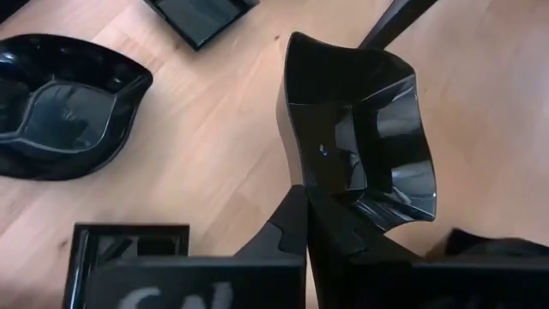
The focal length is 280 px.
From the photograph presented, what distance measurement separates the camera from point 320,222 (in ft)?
0.247

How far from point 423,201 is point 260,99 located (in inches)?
4.93

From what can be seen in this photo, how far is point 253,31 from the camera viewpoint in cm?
21.5

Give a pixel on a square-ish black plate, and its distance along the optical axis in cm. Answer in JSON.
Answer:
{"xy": [360, 142], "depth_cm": 15.0}

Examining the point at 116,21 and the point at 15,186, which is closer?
the point at 15,186

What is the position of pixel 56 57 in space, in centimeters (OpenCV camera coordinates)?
(-12.9, -5.7, 16.4)

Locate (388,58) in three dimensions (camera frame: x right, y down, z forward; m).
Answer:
(0.057, -0.047, 0.137)

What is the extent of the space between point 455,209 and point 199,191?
202 millimetres

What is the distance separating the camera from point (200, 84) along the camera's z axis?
198mm

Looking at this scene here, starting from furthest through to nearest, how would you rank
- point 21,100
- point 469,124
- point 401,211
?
point 469,124, point 21,100, point 401,211

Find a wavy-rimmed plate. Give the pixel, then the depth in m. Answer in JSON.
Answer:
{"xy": [64, 106], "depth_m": 0.172}

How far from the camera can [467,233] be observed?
0.680ft

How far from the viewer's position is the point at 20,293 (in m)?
0.151

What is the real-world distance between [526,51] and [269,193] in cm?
29.4

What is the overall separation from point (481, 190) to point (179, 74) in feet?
0.854

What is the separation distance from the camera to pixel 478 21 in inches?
10.51

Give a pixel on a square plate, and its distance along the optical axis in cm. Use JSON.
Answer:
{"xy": [199, 16], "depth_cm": 20.0}

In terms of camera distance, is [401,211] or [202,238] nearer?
[401,211]

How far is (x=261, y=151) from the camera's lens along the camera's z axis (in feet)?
0.652

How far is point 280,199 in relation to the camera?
19.6 centimetres
